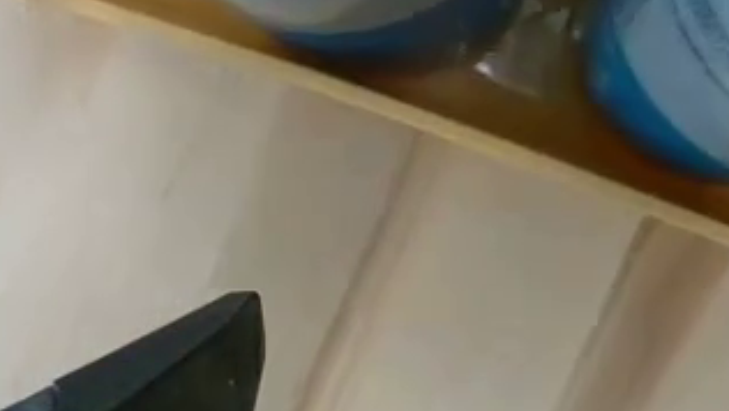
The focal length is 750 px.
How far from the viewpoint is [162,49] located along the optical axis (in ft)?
0.593

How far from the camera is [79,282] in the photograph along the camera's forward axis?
188 millimetres

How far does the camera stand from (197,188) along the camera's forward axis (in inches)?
7.12

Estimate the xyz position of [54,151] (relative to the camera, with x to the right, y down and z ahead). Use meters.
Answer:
(-0.073, -0.013, 0.187)

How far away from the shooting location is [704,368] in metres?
0.160

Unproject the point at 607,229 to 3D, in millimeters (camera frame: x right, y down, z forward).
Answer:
(55, 5, 162)

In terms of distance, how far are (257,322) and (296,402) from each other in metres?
0.079

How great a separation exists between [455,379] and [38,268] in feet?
0.339

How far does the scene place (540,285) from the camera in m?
0.166

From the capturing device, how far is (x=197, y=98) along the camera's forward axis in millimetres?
180

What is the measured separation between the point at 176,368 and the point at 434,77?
10.2 centimetres

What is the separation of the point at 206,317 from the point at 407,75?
0.081 meters

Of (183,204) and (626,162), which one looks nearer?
(626,162)

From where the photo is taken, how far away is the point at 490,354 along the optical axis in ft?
0.555

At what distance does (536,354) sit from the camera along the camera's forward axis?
167mm

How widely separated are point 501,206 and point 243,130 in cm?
6.2

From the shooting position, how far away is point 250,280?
0.589 feet

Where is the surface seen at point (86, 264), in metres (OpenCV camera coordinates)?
(-0.065, 0.014, 0.187)

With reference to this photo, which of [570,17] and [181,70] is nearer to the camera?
[570,17]

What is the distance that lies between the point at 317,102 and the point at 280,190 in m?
0.022
